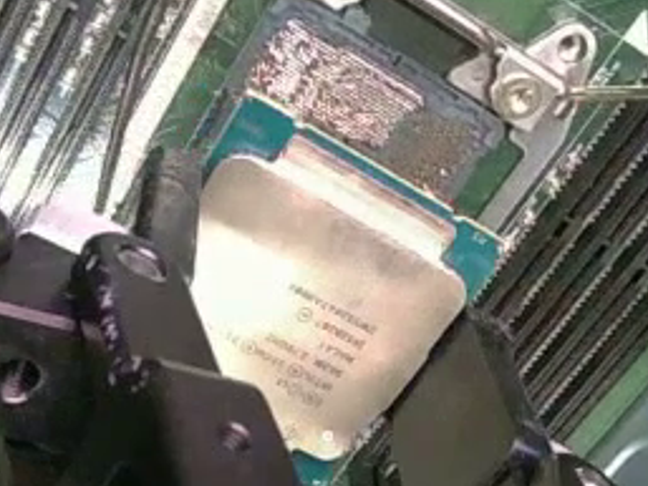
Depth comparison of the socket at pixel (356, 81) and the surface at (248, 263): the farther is the socket at pixel (356, 81).
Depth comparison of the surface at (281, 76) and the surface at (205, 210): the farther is the surface at (281, 76).
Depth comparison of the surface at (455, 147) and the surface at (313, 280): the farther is the surface at (455, 147).
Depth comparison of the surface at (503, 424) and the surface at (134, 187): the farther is the surface at (134, 187).
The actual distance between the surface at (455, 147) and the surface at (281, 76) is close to 0.038 m.
